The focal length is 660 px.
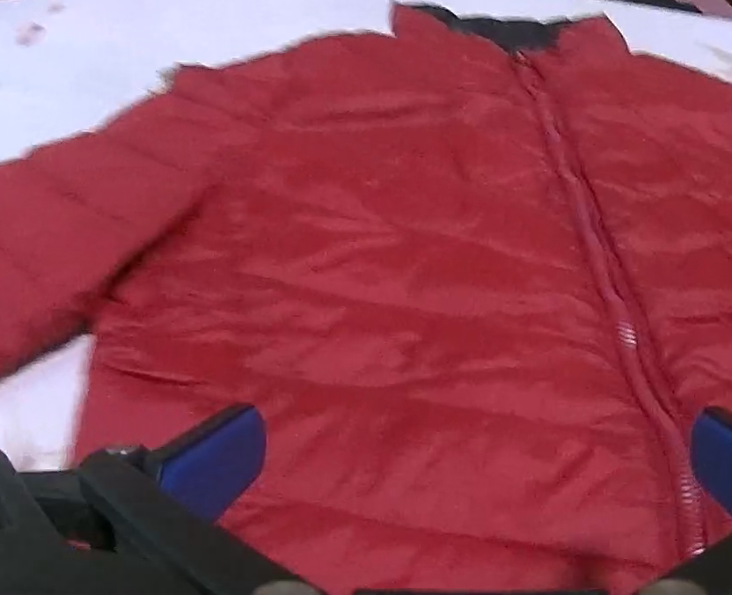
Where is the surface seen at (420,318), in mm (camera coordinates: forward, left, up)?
(266, -22, -8)

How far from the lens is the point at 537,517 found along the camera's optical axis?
0.656 feet

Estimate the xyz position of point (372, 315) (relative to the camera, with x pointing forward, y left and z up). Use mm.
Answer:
(268, -3, -7)

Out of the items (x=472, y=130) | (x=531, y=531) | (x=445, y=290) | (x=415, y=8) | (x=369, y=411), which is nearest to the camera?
(x=531, y=531)

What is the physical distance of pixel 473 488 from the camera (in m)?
0.209

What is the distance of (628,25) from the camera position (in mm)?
539

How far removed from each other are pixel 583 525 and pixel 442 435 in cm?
5.7

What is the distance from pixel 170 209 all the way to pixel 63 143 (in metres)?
0.113

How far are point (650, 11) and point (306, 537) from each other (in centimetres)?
59.6

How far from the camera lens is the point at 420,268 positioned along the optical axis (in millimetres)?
287

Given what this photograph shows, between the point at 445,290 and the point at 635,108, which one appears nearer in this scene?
the point at 445,290

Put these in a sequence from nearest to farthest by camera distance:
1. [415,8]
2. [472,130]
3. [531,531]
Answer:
[531,531] < [472,130] < [415,8]

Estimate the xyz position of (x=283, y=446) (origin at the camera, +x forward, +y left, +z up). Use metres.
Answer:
(0.225, 0.030, -0.051)

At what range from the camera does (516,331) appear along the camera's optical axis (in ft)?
0.843

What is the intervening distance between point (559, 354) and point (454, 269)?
6.2 cm

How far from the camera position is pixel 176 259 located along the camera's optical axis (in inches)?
11.65

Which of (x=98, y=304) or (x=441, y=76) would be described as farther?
(x=441, y=76)

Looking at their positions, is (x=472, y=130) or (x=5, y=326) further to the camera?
(x=472, y=130)

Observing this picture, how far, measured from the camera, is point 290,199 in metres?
0.324

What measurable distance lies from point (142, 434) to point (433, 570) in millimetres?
113

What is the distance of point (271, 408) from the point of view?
23.6 centimetres

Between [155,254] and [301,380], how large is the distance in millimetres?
105

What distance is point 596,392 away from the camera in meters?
0.233
